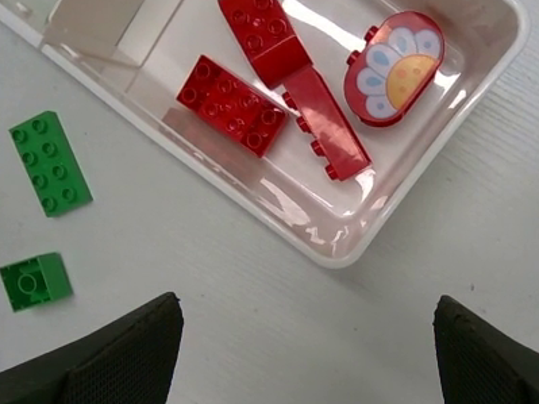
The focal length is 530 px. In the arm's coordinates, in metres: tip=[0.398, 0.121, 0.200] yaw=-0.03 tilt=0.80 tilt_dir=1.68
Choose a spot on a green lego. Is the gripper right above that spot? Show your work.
Green lego: at (47, 157)
Spot straight below the gripper: (344, 264)
Error right in the image ~ -0.207 m
Error up in the image ~ 0.055 m
Image right, in the arm's axes = (cos(yaw), sin(yaw)) = (cos(-0.03), sin(-0.03)) = (1.000, -0.030)
Image up, in the arm's axes = (-sin(yaw), cos(yaw)) = (0.030, 1.000)
Move = error right * image right + error up * image up = -0.207 * (1.000, -0.030) + 0.055 * (0.030, 1.000) = (-0.205, 0.061) m
Goal = tip + move = (0.398, 0.121) + (-0.205, 0.061) = (0.193, 0.182) m
Length of the move = sqrt((-0.205)**2 + 0.061**2) = 0.214 m
Lined up (within 0.02 m)? 0.214 >= 0.02, so no
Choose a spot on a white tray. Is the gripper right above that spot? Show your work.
White tray: at (126, 15)
Spot straight below the gripper: (344, 264)
Error right in the image ~ -0.145 m
Error up in the image ~ 0.141 m
Image right, in the arm's axes = (cos(yaw), sin(yaw)) = (cos(-0.03), sin(-0.03)) = (1.000, -0.030)
Image up, in the arm's axes = (-sin(yaw), cos(yaw)) = (0.030, 1.000)
Move = error right * image right + error up * image up = -0.145 * (1.000, -0.030) + 0.141 * (0.030, 1.000) = (-0.141, 0.145) m
Goal = tip + move = (0.398, 0.121) + (-0.141, 0.145) = (0.257, 0.266) m
Length of the move = sqrt((-0.141)**2 + 0.145**2) = 0.202 m
Lined up (within 0.02 m)? 0.202 >= 0.02, so no
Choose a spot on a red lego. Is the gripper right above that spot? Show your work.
Red lego: at (237, 110)
Spot straight below the gripper: (344, 264)
Error right in the image ~ -0.072 m
Error up in the image ~ 0.082 m
Image right, in the arm's axes = (cos(yaw), sin(yaw)) = (cos(-0.03), sin(-0.03)) = (1.000, -0.030)
Image up, in the arm's axes = (-sin(yaw), cos(yaw)) = (0.030, 1.000)
Move = error right * image right + error up * image up = -0.072 * (1.000, -0.030) + 0.082 * (0.030, 1.000) = (-0.070, 0.084) m
Goal = tip + move = (0.398, 0.121) + (-0.070, 0.084) = (0.328, 0.205) m
Length of the move = sqrt((-0.070)**2 + 0.084**2) = 0.109 m
Lined up (within 0.02 m)? 0.109 >= 0.02, so no
